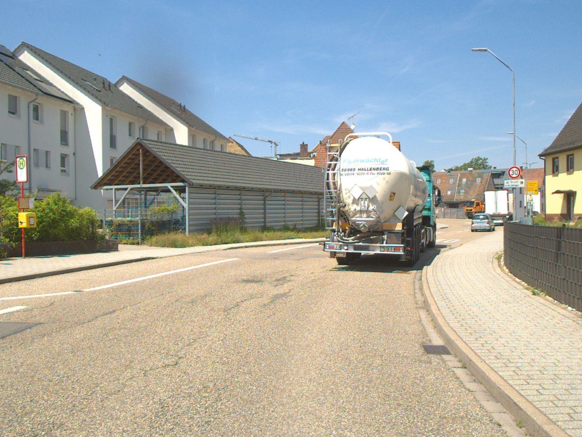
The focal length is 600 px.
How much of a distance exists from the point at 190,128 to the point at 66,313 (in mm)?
42619

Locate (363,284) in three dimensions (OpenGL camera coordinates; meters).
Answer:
(1.66, -1.45, -13.82)

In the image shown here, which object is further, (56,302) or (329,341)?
(56,302)

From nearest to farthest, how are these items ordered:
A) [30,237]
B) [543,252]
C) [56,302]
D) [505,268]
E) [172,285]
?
1. [56,302]
2. [543,252]
3. [172,285]
4. [505,268]
5. [30,237]

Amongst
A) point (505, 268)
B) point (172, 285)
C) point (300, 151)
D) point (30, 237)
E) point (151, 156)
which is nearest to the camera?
point (172, 285)

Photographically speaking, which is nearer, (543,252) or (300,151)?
(543,252)

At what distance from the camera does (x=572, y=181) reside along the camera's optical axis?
54919 mm

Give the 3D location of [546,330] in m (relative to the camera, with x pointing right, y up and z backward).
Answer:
(3.19, -1.34, -7.57)

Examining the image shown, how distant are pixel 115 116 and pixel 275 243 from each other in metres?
18.6

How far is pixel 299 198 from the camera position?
3962cm

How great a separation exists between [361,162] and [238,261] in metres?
5.74

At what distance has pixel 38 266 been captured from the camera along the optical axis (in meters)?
15.9

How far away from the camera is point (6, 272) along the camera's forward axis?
14245 millimetres

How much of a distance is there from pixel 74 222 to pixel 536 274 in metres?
14.5

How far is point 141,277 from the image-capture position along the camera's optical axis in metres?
14.9

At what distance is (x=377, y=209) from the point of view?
55.4 feet

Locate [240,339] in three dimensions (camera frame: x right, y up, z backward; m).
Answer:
(-0.64, -1.46, -7.57)

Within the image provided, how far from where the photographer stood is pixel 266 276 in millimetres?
15455

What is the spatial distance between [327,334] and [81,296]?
5.57 m

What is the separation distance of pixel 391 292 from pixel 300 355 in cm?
606

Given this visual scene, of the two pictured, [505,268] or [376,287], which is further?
[505,268]

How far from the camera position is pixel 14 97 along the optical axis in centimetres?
3411

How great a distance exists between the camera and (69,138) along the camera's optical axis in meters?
39.7
